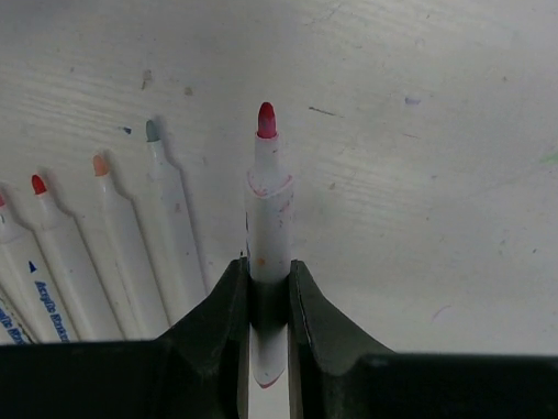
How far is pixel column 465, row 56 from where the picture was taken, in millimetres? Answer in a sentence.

Pixel column 465, row 56 lies at roughly 151 mm from the camera.

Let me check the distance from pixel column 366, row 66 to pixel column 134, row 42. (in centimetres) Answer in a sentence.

distance from pixel column 366, row 66 to pixel column 134, row 42 is roughly 8.1 cm

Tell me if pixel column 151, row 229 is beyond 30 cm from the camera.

no

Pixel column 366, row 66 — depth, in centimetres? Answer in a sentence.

Pixel column 366, row 66 sits 15.1 cm from the camera.

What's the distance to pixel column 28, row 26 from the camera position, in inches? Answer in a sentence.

From the viewpoint of this photo, pixel column 28, row 26 is 5.6 in away.

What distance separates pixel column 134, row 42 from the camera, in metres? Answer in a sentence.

Relative to the camera, pixel column 134, row 42 sits at a depth of 0.145 m.

